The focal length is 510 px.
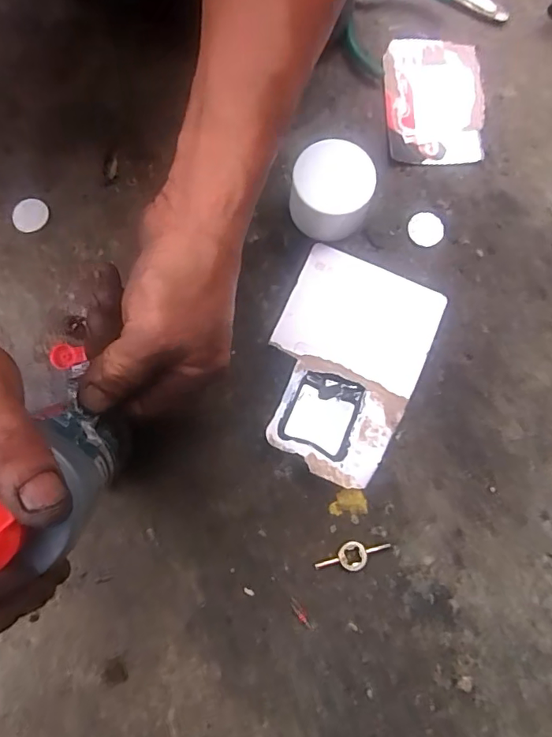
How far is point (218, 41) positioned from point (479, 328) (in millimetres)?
261

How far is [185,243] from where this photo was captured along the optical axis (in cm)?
23.6

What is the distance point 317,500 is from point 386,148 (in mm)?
275

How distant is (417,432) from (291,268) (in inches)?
5.89

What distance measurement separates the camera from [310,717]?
325 mm

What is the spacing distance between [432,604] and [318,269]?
0.799 ft

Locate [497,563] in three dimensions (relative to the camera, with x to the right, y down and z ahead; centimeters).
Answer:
(14.8, 13.1, 34.4)

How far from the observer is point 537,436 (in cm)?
36.3

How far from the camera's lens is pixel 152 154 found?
403mm

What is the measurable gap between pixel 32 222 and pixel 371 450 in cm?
30.6

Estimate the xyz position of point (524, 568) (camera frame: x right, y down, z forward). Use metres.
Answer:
(0.166, 0.133, 0.342)

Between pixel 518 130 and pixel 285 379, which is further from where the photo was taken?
pixel 518 130

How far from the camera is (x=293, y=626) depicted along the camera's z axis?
33.8 centimetres

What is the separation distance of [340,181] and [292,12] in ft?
0.447

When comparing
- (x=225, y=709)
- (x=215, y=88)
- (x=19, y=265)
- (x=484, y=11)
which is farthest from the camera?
(x=484, y=11)

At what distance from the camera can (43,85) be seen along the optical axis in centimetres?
42.1

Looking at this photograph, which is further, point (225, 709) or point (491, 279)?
point (491, 279)

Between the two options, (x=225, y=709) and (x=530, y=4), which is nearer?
(x=225, y=709)

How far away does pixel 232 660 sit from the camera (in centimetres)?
33.3

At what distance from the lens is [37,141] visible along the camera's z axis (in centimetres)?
41.0

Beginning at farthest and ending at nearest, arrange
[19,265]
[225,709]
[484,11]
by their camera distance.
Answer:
1. [484,11]
2. [19,265]
3. [225,709]

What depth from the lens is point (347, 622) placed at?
0.336 metres

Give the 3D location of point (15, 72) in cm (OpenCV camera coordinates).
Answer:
(-21.5, -24.3, 42.3)
